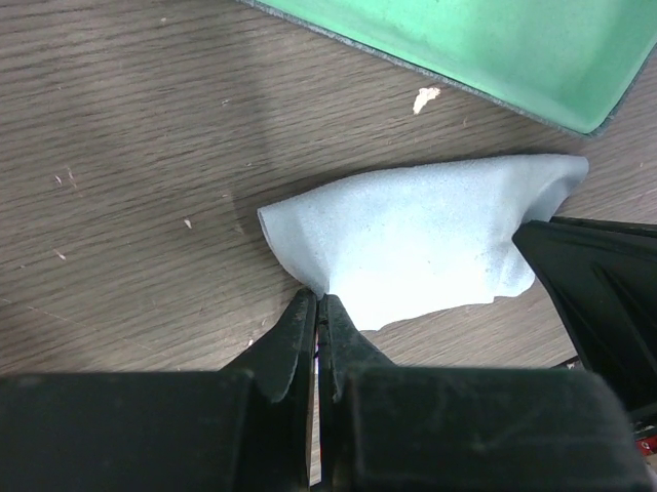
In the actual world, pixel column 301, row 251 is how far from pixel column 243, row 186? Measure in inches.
1.0 in

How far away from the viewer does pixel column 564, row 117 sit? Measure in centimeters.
15.1 cm

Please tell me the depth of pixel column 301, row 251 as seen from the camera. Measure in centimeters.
13.8 cm

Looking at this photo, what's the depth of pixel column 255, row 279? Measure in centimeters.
15.0 cm

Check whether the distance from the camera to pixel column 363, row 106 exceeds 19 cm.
No

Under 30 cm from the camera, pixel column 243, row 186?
Yes

